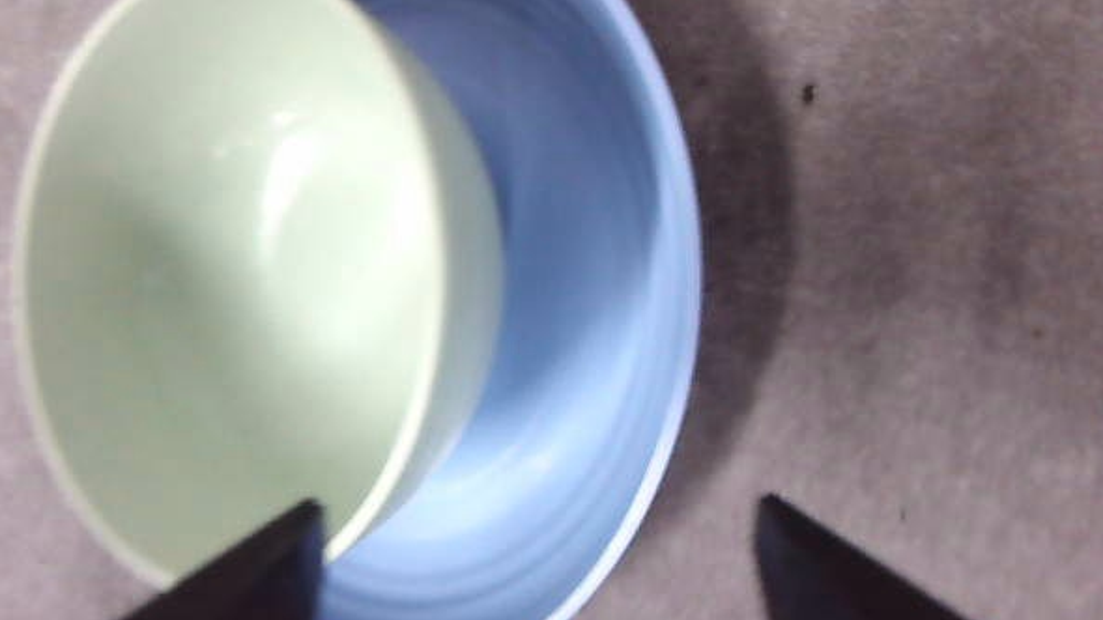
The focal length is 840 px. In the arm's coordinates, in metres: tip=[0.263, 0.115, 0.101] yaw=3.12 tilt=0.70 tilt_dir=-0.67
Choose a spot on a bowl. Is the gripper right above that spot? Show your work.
Bowl: pixel (257, 251)
Where the gripper would land: (729, 467)
Gap right in the picture: about -0.136 m
Gap up in the picture: about 0.053 m
Picture right, in the arm's axes = (cos(yaw), sin(yaw)) = (cos(3.12), sin(3.12)) = (-1.000, 0.022)
Picture up, in the arm's axes = (-sin(yaw), cos(yaw)) = (-0.022, -1.000)
Move = gap right * picture right + gap up * picture up = -0.136 * (-1.000, 0.022) + 0.053 * (-0.022, -1.000) = (0.135, -0.056) m
Target = tip + move = (0.263, 0.115) + (0.135, -0.056) = (0.398, 0.059) m
Distance to move = sqrt(0.135^2 + (-0.056)^2) = 0.146 m
Lined up (within 0.02 m)? 0.146 >= 0.02, so no
